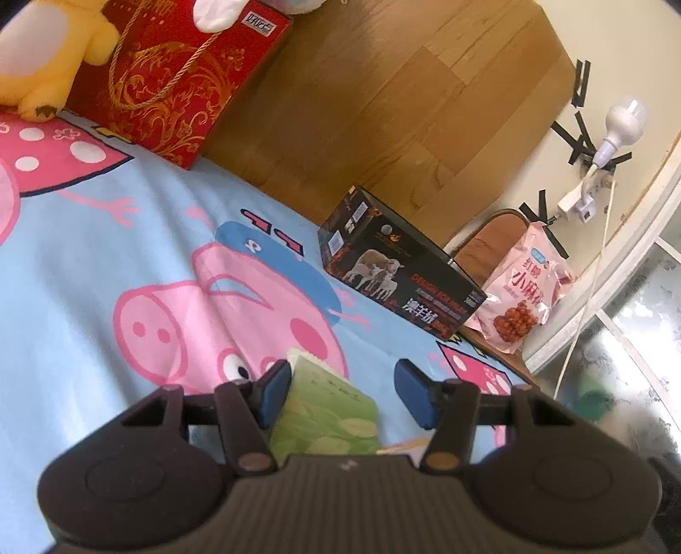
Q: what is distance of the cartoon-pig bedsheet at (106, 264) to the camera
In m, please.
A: 0.135 m.
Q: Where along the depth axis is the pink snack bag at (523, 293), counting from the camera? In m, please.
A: 0.497 m.
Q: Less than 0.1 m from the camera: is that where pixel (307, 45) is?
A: No.
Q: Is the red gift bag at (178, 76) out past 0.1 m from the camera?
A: Yes.
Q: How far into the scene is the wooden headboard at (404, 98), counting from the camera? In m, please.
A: 0.375 m.
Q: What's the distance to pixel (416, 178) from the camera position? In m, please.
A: 0.454 m.
